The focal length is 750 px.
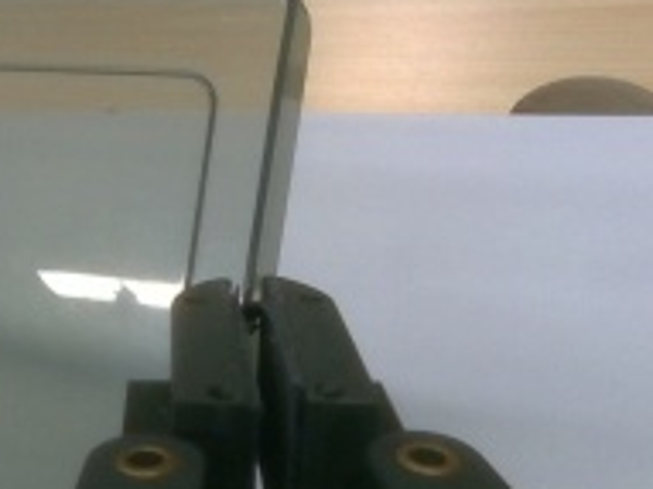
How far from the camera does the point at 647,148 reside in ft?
0.724

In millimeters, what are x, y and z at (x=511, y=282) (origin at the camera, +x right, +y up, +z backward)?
(45, -10, -199)

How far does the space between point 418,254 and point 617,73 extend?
0.362 ft

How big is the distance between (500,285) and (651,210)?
0.044 metres

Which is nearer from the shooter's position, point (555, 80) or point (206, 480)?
point (206, 480)

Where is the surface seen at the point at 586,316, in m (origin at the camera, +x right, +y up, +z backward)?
(0.060, -0.018, -0.192)

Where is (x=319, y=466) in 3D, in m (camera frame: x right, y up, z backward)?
(-0.001, -0.023, -0.077)

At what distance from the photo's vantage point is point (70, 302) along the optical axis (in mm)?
180

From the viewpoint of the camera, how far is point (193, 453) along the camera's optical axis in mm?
69

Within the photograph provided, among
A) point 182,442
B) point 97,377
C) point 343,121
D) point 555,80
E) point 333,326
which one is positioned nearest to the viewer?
point 182,442

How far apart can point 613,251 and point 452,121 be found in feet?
0.196

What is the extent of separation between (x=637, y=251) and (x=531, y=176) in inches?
1.33

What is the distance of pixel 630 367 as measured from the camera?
0.183m

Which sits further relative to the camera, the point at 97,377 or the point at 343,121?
the point at 343,121

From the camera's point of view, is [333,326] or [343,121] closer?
[333,326]

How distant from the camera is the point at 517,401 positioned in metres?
0.179

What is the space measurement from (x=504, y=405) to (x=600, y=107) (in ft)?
0.401

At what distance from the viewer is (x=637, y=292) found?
19.5 cm

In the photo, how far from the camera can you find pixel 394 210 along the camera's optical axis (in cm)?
21.5

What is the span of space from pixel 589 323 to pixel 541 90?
103mm

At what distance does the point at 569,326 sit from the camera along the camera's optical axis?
0.190m

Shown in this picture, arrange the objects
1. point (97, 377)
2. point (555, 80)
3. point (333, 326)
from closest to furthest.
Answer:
point (333, 326)
point (97, 377)
point (555, 80)

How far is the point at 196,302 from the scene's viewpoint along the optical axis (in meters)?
0.100
